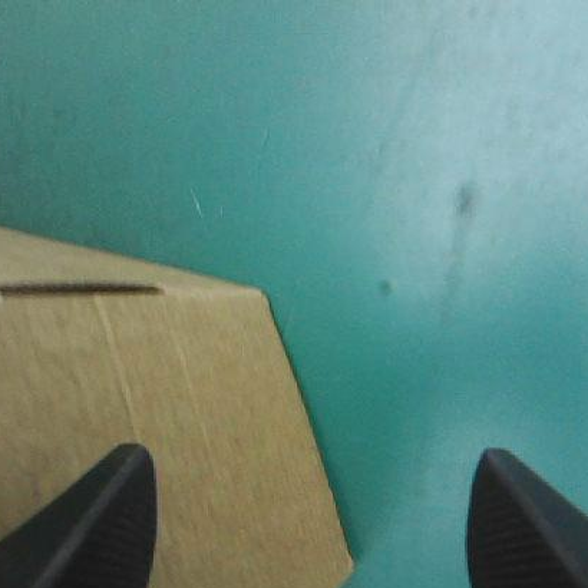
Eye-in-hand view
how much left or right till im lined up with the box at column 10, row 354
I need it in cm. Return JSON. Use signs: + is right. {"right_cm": -5.5}
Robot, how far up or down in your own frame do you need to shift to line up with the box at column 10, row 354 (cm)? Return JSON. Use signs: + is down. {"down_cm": -2.0}
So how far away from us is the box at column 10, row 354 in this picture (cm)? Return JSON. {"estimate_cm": 13.0}
